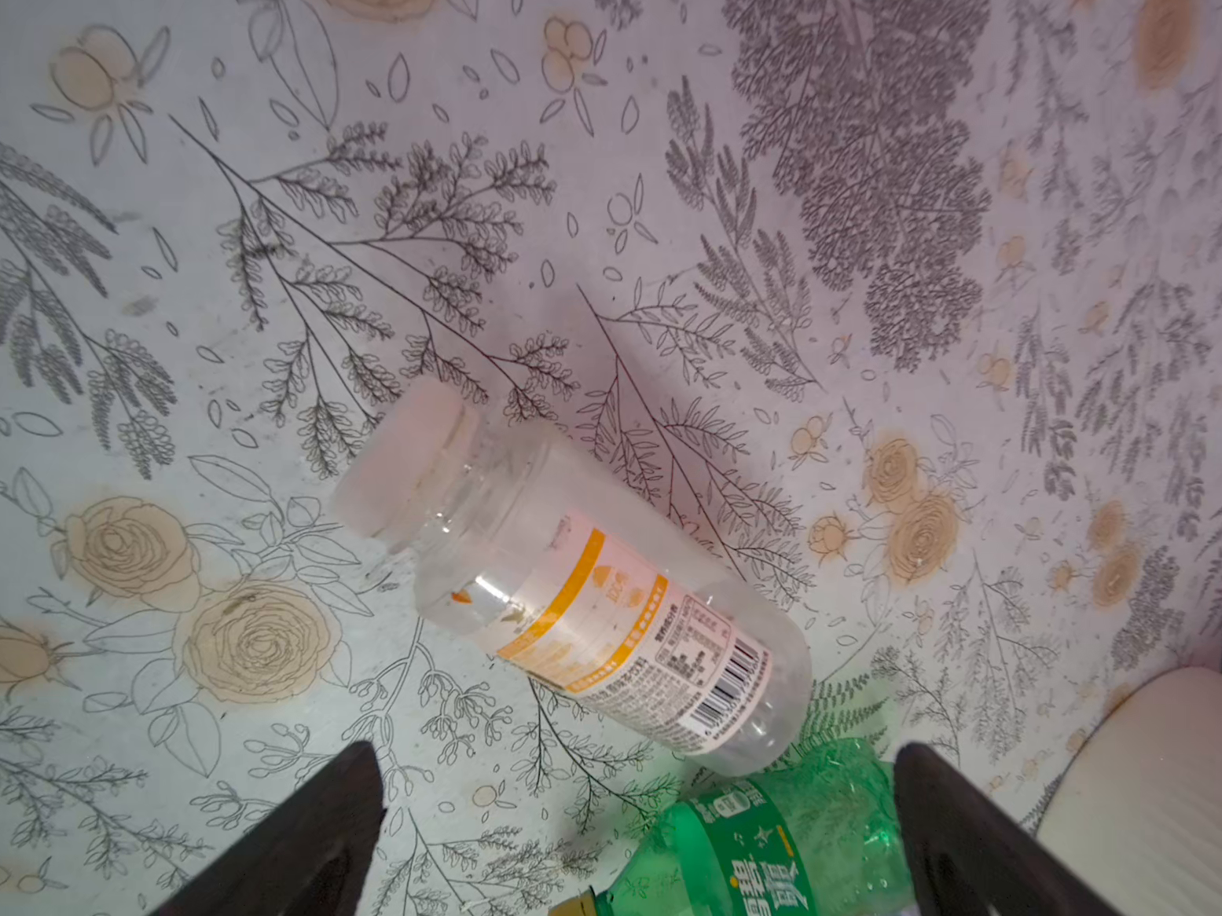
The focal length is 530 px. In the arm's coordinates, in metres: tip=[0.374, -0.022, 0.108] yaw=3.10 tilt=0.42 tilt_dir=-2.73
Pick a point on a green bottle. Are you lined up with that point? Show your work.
Green bottle: pixel (773, 840)
Where the gripper would land: (574, 644)
Gap right in the image: about 0.079 m
Gap up in the image: about -0.108 m
Image right, in the arm's axes = (cos(yaw), sin(yaw)) = (cos(3.10), sin(3.10)) = (-0.999, 0.042)
Image up, in the arm's axes = (-sin(yaw), cos(yaw)) = (-0.042, -0.999)
Move = gap right * image right + gap up * image up = 0.079 * (-0.999, 0.042) + (-0.108) * (-0.042, -0.999) = (-0.074, 0.111) m
Goal = tip + move = (0.374, -0.022) + (-0.074, 0.111) = (0.300, 0.089) m
Distance to move = sqrt((-0.074)^2 + 0.111^2) = 0.133 m
Lined up (within 0.02 m)? 0.133 >= 0.02, so no
